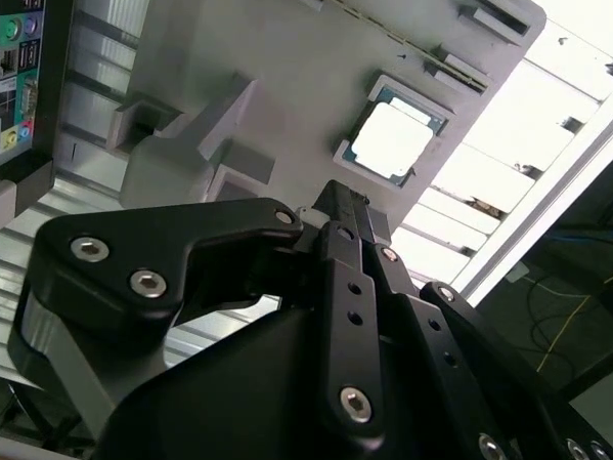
The point at (37, 267) closer than the point at (317, 3)?
1. No
2. Yes
Answer: 2. Yes
Which is farther out, the point at (125, 262) or the point at (251, 100)?
1. the point at (251, 100)
2. the point at (125, 262)
Answer: 1. the point at (251, 100)
Say which is more distant from the camera: the point at (351, 265) or the point at (164, 18).
1. the point at (164, 18)
2. the point at (351, 265)
Answer: 1. the point at (164, 18)
is the camera less than 20 centimeters away from the point at (514, 258)
1. Yes
2. No
Answer: 2. No
Please estimate how far the point at (164, 18) lies from the point at (317, 3).
1. 4.6 centimeters
2. 9.9 centimeters
Answer: 2. 9.9 centimeters
Not the pixel distance, the real one: how far is the point at (37, 267) from the point at (514, 258)?
1. 13.0 centimeters
2. 21.1 centimeters
3. 55.6 centimeters
4. 34.3 centimeters
Answer: 4. 34.3 centimeters
